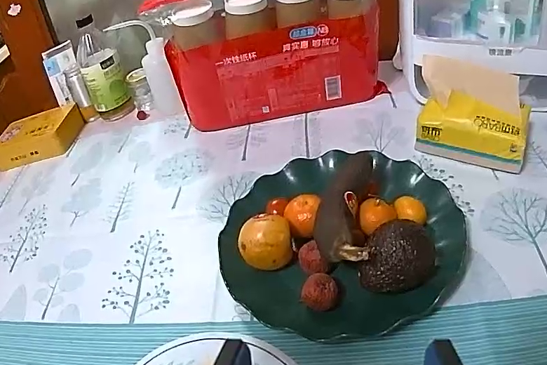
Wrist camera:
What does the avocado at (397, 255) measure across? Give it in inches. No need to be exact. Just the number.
3
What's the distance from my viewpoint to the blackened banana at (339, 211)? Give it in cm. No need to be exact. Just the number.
38
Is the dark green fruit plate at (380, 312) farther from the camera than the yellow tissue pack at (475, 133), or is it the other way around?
yellow tissue pack
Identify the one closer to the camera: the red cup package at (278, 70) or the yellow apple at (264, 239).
yellow apple
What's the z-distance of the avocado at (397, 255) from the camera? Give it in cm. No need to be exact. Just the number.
35
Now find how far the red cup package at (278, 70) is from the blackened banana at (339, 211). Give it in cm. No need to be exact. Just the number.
27
